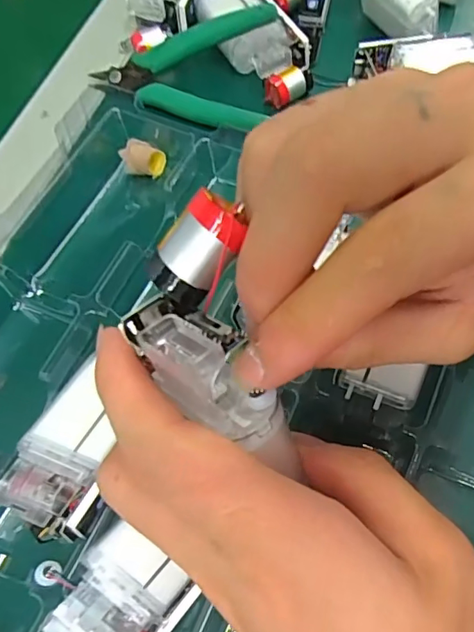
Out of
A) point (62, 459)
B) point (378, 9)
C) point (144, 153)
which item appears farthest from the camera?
point (378, 9)

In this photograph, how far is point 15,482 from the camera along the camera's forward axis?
0.202 m

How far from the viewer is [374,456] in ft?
0.451

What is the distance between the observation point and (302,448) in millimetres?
146

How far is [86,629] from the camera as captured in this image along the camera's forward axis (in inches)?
6.49

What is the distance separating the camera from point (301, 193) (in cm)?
10.9

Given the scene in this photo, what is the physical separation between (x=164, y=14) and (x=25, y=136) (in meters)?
0.120

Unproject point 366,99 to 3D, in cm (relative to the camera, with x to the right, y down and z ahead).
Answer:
(3.0, -4.5, 11.3)

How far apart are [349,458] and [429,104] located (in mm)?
93

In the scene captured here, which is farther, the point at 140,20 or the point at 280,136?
the point at 140,20

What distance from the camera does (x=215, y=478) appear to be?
0.361 feet

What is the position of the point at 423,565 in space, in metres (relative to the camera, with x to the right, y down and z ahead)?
(0.046, 0.062, 0.105)

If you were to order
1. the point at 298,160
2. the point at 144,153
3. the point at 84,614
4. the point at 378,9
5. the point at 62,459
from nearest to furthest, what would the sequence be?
the point at 298,160, the point at 84,614, the point at 62,459, the point at 144,153, the point at 378,9

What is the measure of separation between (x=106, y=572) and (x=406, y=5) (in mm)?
353

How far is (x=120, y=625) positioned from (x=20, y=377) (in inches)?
5.48

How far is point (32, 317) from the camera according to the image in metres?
0.272

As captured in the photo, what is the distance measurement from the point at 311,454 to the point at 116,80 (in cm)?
30.1

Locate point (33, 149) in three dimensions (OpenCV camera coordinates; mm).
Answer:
(-122, -96, 349)

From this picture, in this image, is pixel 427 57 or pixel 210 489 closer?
pixel 210 489

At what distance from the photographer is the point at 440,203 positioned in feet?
0.354

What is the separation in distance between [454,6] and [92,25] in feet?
0.815

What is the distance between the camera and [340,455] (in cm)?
13.8

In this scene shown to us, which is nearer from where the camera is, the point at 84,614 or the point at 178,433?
the point at 178,433
